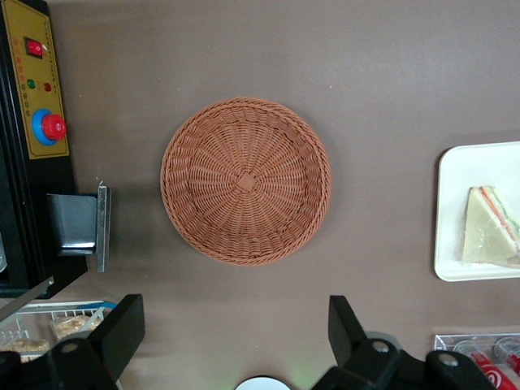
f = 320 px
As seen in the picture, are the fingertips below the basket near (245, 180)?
yes
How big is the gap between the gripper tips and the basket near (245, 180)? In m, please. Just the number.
0.427
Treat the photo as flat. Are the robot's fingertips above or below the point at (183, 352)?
above
